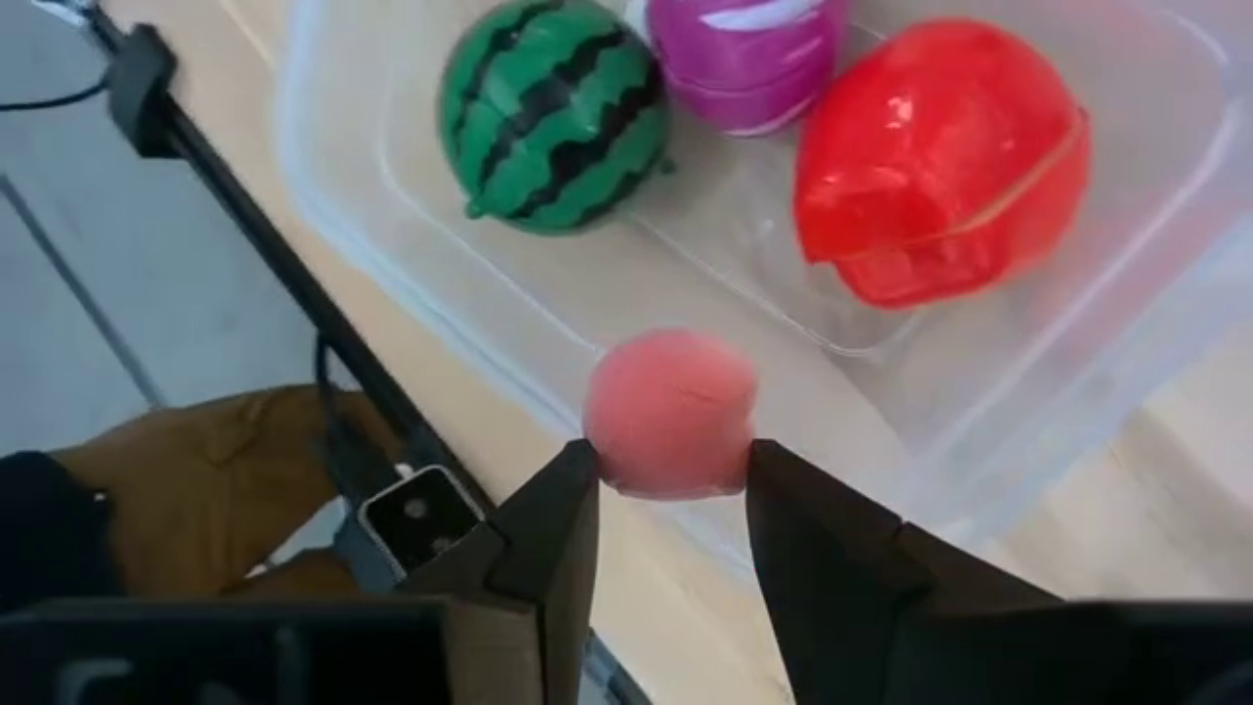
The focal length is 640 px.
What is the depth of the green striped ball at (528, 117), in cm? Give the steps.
Physical size ≈ 5.6 cm
Opposite edges: (439, 117), (668, 117)
Size in pixels = 668 - 439 = 229 px
Distance from the camera = focal length * physical size / size in pixels = 640 * 5.6 / 229 = 15.7 cm
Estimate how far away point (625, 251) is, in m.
0.214
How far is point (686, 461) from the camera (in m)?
0.102
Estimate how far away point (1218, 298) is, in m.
0.146
